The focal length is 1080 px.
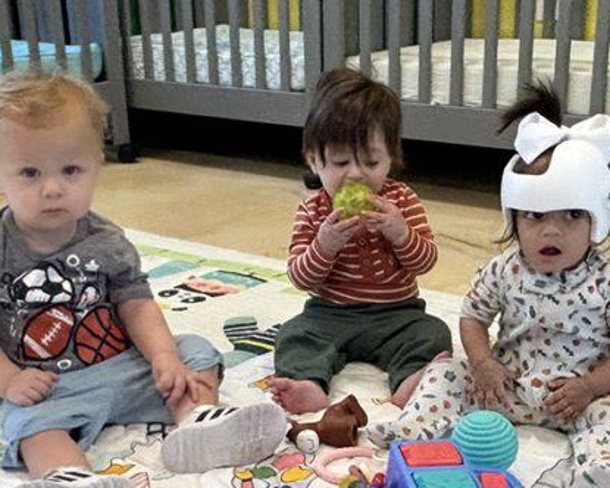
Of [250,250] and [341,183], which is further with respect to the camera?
[250,250]

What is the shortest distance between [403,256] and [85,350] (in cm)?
52

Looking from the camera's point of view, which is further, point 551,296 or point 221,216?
point 221,216

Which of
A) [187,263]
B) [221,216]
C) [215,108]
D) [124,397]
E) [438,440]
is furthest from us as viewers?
[215,108]

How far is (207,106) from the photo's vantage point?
3.48m

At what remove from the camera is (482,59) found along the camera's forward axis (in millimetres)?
2911

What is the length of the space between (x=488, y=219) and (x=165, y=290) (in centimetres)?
97

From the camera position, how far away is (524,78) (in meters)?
2.72

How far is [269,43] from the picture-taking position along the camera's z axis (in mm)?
3444

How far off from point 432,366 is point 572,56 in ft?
5.58

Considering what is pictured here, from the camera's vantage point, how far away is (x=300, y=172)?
11.4ft

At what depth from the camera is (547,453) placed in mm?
1434

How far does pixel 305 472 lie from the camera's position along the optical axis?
1398mm

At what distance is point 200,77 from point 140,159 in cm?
38

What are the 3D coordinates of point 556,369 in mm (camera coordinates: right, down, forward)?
(345, 173, 1472)

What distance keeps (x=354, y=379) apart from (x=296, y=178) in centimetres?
172

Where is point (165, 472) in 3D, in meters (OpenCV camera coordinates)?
(-0.19, 0.30, 1.40)

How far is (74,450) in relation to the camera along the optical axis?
1.41 meters

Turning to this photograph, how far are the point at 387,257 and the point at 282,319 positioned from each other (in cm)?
32

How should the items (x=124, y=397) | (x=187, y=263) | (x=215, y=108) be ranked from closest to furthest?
1. (x=124, y=397)
2. (x=187, y=263)
3. (x=215, y=108)

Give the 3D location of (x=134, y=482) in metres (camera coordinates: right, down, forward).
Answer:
(-0.22, 0.31, 1.37)

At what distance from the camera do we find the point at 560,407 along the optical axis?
144 cm

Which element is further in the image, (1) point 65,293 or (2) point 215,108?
(2) point 215,108
